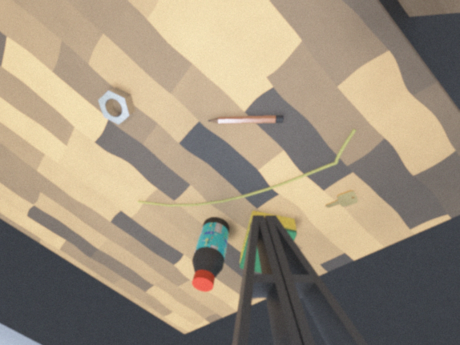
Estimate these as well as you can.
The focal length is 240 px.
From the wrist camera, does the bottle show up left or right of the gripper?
left
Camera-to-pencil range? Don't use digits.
twelve inches
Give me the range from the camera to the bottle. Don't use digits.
fourteen inches
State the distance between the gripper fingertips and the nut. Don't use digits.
twelve inches
